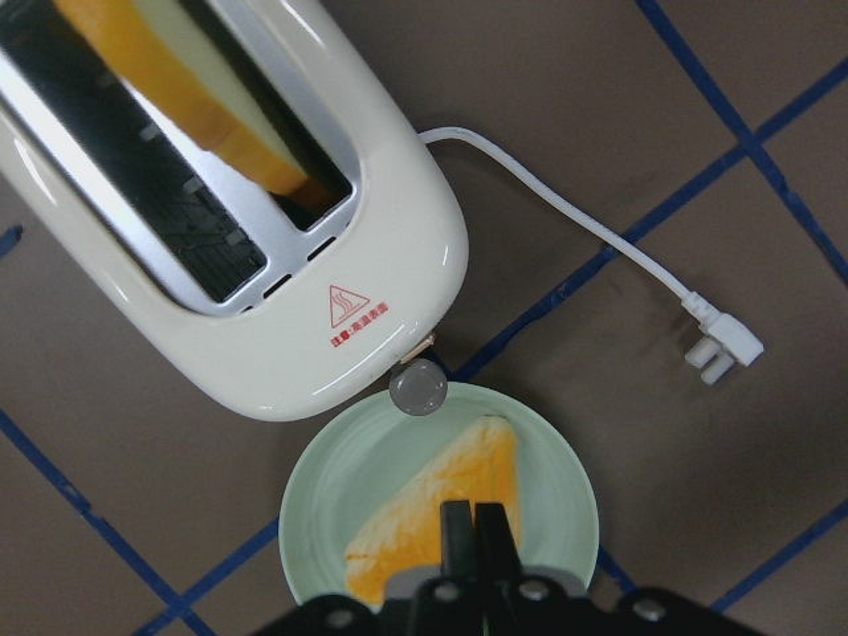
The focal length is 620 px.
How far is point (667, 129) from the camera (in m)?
0.374
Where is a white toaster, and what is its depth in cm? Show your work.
Location: (265, 318)
Edges: (95, 281), (353, 47)
Size in pixels = sqrt((353 - 95)^2 + (281 - 47)^2) = 348 px
Physical size: about 12.8 cm
Depth = focal length * physical size / size in pixels = 620 * 12.8 / 348 = 22.8 cm
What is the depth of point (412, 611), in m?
0.110
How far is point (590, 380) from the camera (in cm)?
39.3
